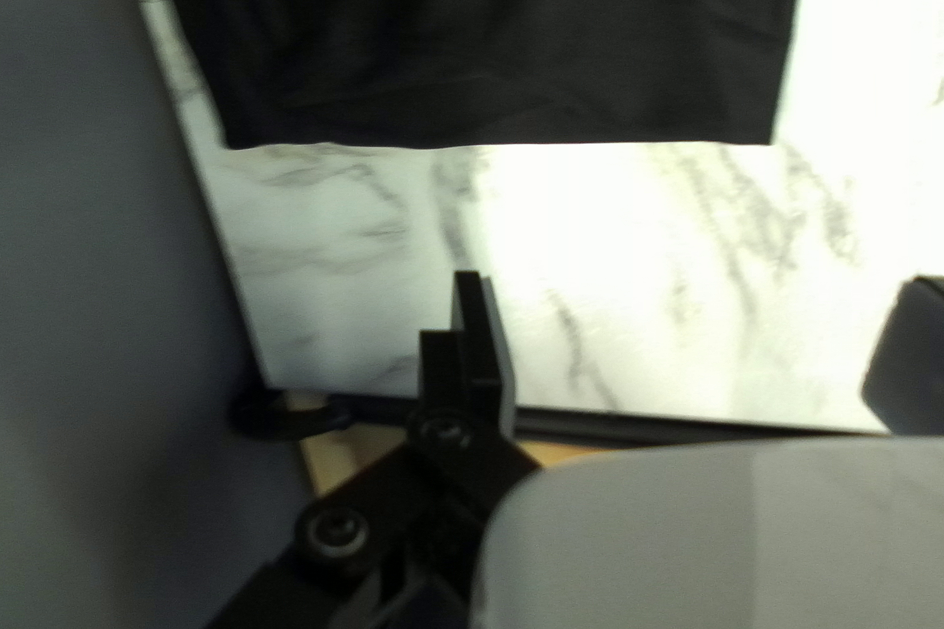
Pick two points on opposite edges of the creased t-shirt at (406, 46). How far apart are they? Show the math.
Physical size ≈ 33.5 cm
Opposite edges: (191, 46), (787, 46)
Apparent size = 787 − 191 = 596 px
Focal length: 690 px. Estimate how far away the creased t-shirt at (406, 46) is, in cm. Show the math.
Distance = focal length × physical size ÷ apparent size = 690 × 33.5 ÷ 596 = 38.8 cm
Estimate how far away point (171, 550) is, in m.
0.52
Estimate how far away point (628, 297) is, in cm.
42.0
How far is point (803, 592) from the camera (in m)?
0.06
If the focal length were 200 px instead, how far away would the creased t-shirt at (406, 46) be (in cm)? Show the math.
Distance = focal length × physical size ÷ apparent size = 200 × 33.5 ÷ 596 = 11.2 cm
